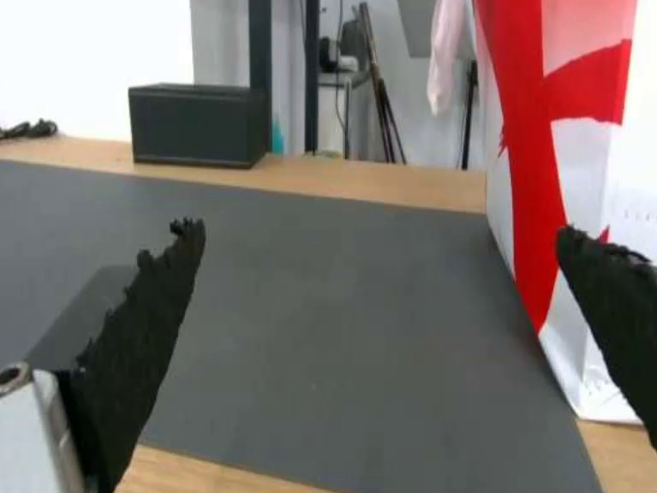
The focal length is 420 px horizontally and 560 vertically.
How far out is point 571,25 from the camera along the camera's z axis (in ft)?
0.711

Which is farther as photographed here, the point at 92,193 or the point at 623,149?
the point at 92,193

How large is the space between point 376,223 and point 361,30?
2254 mm

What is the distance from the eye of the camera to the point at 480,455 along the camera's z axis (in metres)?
0.222

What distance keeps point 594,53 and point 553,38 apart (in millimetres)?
25

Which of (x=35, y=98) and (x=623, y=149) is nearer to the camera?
(x=623, y=149)

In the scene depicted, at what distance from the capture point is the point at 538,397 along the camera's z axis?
25.7 cm

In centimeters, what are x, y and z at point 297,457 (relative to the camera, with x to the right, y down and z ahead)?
(-1.6, 8.5, 22.8)

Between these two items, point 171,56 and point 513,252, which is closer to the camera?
point 513,252

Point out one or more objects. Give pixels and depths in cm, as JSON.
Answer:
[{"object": "mat", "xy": [318, 294], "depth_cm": 37.0}]

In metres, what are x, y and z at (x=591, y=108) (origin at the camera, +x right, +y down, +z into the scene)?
(0.138, -0.054, 0.211)

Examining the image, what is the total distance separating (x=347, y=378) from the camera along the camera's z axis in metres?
0.278

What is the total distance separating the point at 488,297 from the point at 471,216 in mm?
190

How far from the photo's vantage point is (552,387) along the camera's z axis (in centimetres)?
26.5

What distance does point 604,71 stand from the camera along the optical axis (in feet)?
0.673

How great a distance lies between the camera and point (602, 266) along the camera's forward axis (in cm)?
9.9

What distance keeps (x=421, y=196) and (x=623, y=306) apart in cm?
52.3

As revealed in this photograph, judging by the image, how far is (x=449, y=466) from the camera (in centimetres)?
21.8
